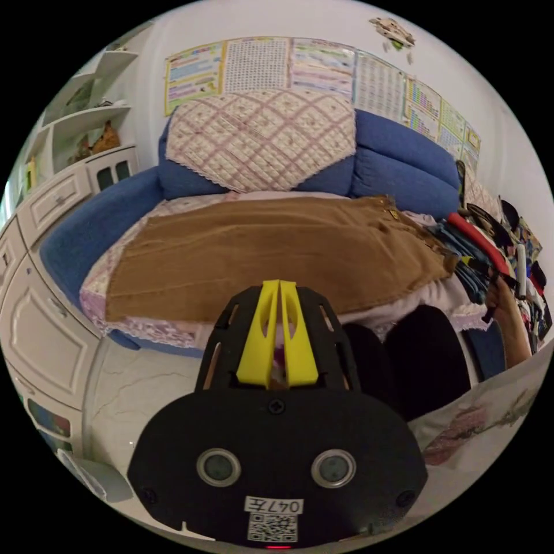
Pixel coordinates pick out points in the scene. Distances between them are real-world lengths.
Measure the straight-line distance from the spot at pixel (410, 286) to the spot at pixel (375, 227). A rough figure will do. 43 centimetres
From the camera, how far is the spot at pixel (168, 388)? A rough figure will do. 88 centimetres
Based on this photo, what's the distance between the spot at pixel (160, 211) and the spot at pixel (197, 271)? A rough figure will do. 83 centimetres
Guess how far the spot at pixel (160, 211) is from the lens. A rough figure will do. 90 centimetres
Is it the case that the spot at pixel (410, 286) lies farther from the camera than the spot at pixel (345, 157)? no
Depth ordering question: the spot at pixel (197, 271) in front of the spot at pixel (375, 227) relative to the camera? yes
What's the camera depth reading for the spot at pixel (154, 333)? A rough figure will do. 51 centimetres
